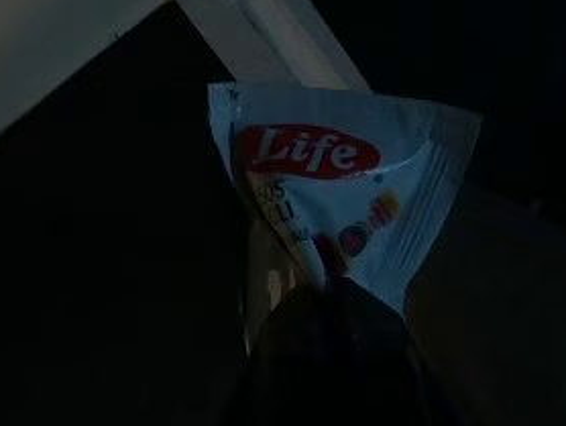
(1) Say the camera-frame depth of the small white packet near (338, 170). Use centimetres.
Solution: About 11.9cm.
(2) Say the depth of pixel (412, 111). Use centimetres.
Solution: About 13.5cm.
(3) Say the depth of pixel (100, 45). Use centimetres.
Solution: About 53.3cm.
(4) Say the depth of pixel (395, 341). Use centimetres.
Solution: About 8.5cm.
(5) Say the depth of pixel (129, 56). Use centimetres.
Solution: About 53.6cm.
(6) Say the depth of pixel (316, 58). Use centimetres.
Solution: About 53.9cm.
